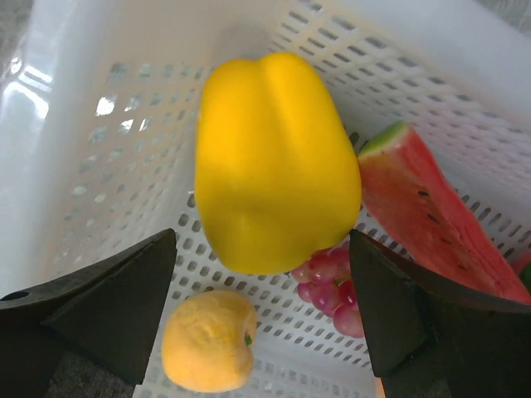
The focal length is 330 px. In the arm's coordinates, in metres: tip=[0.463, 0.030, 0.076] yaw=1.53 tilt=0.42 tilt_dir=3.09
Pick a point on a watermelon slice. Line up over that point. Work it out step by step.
Watermelon slice: pixel (408, 195)
Going straight down, the gripper lands at: (260, 237)
Gap right in the image ≈ 0.063 m
Gap up in the image ≈ 0.023 m
Image right, in the arm's axes = (cos(yaw), sin(yaw)) = (cos(1.53), sin(1.53)) = (0.041, 0.999)
Image up, in the arm's axes = (-sin(yaw), cos(yaw)) = (-0.999, 0.041)
Move = gap right × image right + gap up × image up = 0.063 × (0.041, 0.999) + 0.023 × (-0.999, 0.041) = (-0.020, 0.064) m
New position = tip + move = (0.463, 0.030) + (-0.020, 0.064) = (0.443, 0.094) m
Length of the move = √((-0.020)² + 0.064²) = 0.067 m
Lined up before moving (within 0.02 m)? 0.067 ≥ 0.02, so no
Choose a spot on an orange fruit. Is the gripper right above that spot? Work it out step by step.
Orange fruit: pixel (209, 336)
Going straight down, the gripper lands at: (260, 237)
Gap right in the image ≈ -0.031 m
Gap up in the image ≈ -0.073 m
Image right, in the arm's axes = (cos(yaw), sin(yaw)) = (cos(1.53), sin(1.53)) = (0.041, 0.999)
Image up, in the arm's axes = (-sin(yaw), cos(yaw)) = (-0.999, 0.041)
Move = gap right × image right + gap up × image up = -0.031 × (0.041, 0.999) + (-0.073) × (-0.999, 0.041) = (0.072, -0.034) m
New position = tip + move = (0.463, 0.030) + (0.072, -0.034) = (0.535, -0.004) m
Length of the move = √(0.072² + (-0.034)²) = 0.080 m
Lined up (within 0.02 m)? 0.080 ≥ 0.02, so no
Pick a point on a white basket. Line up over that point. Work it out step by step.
White basket: pixel (104, 82)
Going straight down, the gripper lands at: (260, 237)
Gap right in the image ≈ -0.036 m
Gap up in the image ≈ 0.072 m
Image right, in the arm's axes = (cos(yaw), sin(yaw)) = (cos(1.53), sin(1.53)) = (0.041, 0.999)
Image up, in the arm's axes = (-sin(yaw), cos(yaw)) = (-0.999, 0.041)
Move = gap right × image right + gap up × image up = -0.036 × (0.041, 0.999) + 0.072 × (-0.999, 0.041) = (-0.073, -0.033) m
New position = tip + move = (0.463, 0.030) + (-0.073, -0.033) = (0.390, -0.003) m
Length of the move = √((-0.073)² + (-0.033)²) = 0.080 m
Lined up before moving (within 0.02 m)? 0.080 ≥ 0.02, so no
